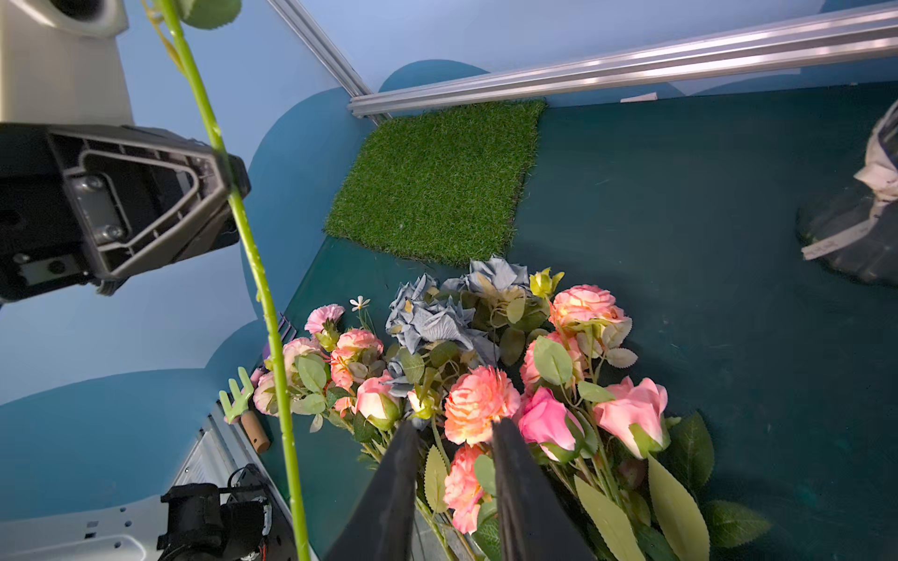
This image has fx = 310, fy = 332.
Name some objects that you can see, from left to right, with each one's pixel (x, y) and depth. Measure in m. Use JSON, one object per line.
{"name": "green garden hand rake", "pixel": [240, 405], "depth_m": 0.611}
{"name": "pink rose", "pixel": [300, 347], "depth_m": 0.513}
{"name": "pink rose", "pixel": [316, 320], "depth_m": 0.553}
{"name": "pink rose", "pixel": [350, 345], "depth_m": 0.455}
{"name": "pink rose", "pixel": [374, 401], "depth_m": 0.379}
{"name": "green artificial grass mat", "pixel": [445, 187], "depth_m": 0.603}
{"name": "pink rose", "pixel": [463, 492], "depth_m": 0.275}
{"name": "pink rose", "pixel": [482, 396], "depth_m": 0.283}
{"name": "pink rose", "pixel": [530, 376], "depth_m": 0.324}
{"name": "pink rose", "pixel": [543, 421], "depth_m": 0.282}
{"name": "yellow flower bud", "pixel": [543, 285], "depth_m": 0.365}
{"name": "pink rose", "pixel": [580, 303], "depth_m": 0.329}
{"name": "pink rose", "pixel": [643, 405], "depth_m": 0.275}

